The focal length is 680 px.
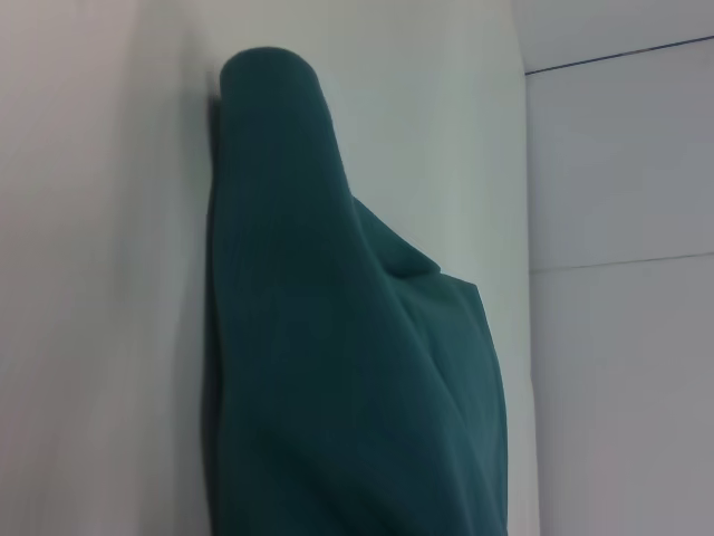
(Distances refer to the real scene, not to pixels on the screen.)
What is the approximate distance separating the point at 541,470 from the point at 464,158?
1.594 feet

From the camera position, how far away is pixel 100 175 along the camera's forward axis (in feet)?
0.540

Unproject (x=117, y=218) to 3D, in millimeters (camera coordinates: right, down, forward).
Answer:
(-57, -13, 168)

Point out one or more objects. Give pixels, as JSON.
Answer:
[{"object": "shirt", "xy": [335, 370]}]

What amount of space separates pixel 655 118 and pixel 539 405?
505 millimetres

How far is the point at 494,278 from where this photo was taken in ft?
2.371

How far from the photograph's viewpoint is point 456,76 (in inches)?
24.86

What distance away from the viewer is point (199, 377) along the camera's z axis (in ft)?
0.633

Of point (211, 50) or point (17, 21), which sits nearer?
point (17, 21)

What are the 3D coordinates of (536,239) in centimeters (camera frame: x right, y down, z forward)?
(29.5, -5.3, 107.8)

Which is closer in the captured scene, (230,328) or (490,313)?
(230,328)

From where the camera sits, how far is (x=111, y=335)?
162 mm

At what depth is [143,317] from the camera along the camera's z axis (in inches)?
6.82

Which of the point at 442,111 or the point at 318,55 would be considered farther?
the point at 442,111

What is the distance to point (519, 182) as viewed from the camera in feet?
3.352

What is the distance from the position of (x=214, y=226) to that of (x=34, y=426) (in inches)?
3.31

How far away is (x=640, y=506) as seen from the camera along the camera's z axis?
851 mm

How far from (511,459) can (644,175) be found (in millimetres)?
573
